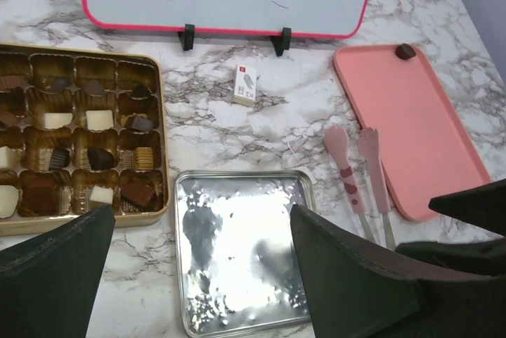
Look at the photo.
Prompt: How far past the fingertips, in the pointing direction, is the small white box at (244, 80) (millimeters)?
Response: Roughly 287 mm.

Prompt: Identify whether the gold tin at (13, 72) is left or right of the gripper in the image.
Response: Left.

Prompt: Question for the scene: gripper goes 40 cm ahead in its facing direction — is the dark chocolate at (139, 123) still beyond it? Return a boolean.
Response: False

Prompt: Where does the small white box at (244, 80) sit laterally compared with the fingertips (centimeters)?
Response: 5.0 cm right.

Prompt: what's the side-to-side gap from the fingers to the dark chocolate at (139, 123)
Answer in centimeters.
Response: 7.3 cm left.

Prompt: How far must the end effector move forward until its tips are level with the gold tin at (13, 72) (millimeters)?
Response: Roughly 206 mm.

